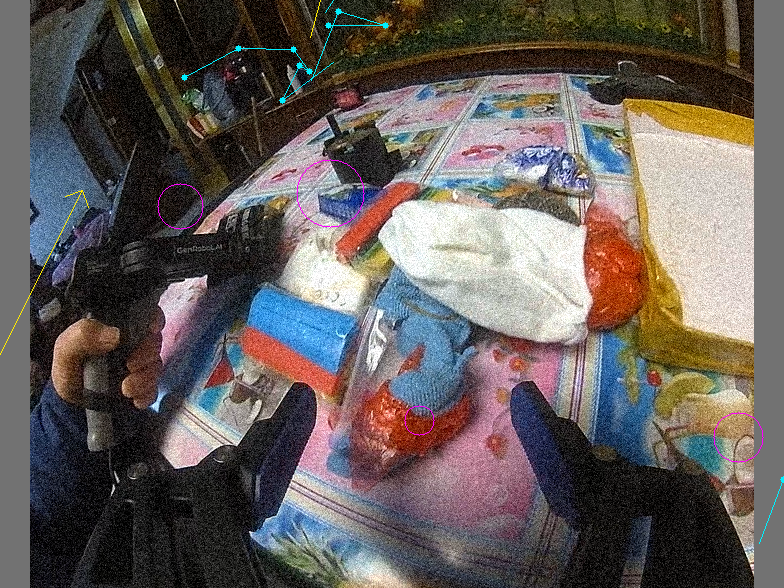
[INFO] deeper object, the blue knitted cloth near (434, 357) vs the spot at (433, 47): the spot at (433, 47)
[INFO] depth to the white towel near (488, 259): 6 inches
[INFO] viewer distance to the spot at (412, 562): 5 inches
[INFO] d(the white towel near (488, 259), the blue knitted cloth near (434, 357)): 2 inches
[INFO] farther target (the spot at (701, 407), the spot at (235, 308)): the spot at (235, 308)
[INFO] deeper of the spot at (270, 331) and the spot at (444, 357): the spot at (270, 331)
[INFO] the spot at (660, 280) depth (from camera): 5 inches
